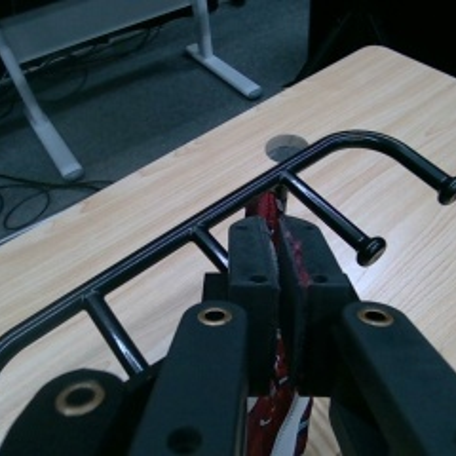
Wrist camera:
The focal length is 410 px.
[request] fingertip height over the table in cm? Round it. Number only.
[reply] 21
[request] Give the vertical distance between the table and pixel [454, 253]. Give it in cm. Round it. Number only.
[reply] 0
